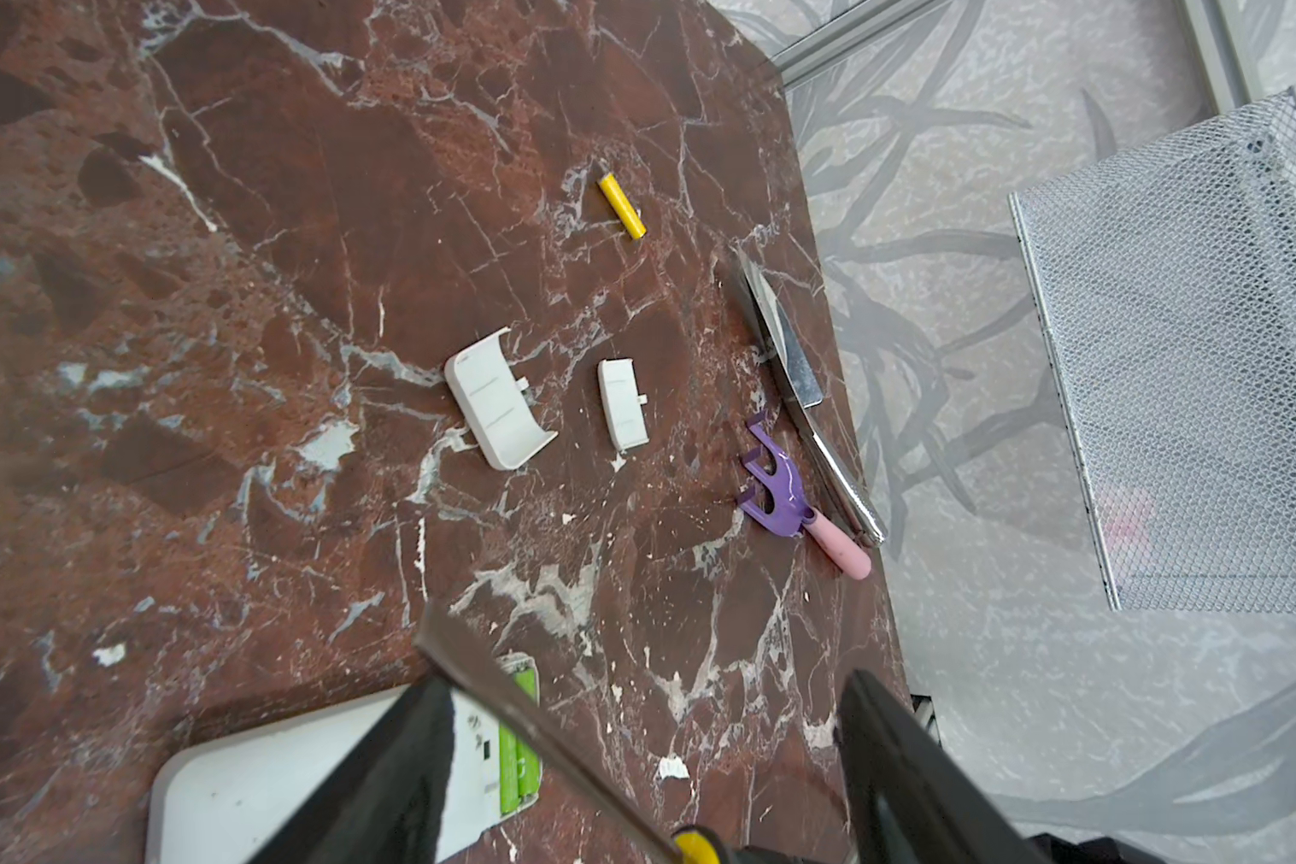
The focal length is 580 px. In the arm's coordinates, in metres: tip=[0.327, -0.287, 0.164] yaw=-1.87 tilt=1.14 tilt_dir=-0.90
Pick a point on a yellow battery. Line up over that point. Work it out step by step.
Yellow battery: pixel (607, 185)
Where the gripper would land: (269, 672)
Offset right in the image ≈ 0.136 m
Offset up in the image ≈ 0.255 m
Image right, in the arm's axes = (cos(yaw), sin(yaw)) = (cos(-1.87), sin(-1.87)) = (-0.295, -0.956)
Image up, in the arm's axes = (-sin(yaw), cos(yaw)) = (0.956, -0.295)
Move = offset right × image right + offset up × image up = 0.136 × (-0.295, -0.956) + 0.255 × (0.956, -0.295) = (0.204, -0.205) m
New position = tip + move = (0.327, -0.287) + (0.204, -0.205) = (0.531, -0.492) m
Length of the move = √(0.204² + (-0.205)²) = 0.289 m
Already lined up (within 0.02 m)? 0.289 ≥ 0.02, so no
